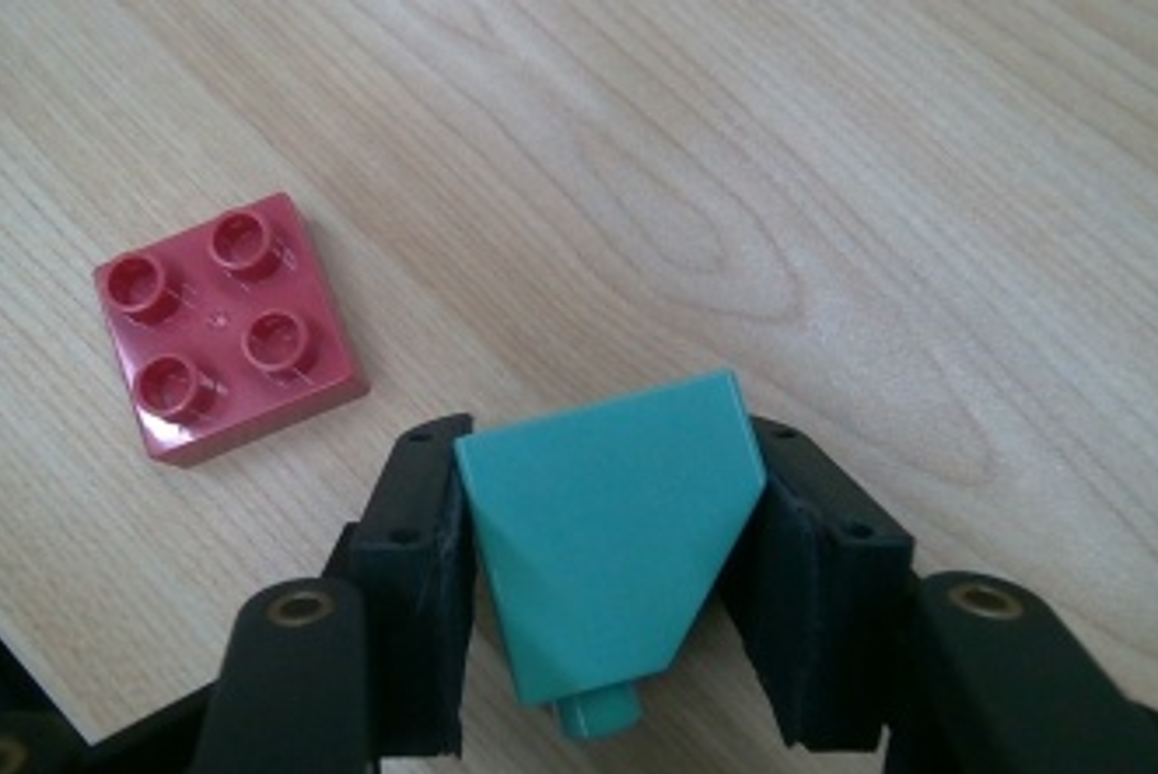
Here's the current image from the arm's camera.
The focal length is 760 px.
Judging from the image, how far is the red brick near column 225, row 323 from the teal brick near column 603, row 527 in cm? 6.5 centimeters
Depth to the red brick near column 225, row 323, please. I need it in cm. 10.9 centimeters
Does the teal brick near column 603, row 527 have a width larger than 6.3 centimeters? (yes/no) no
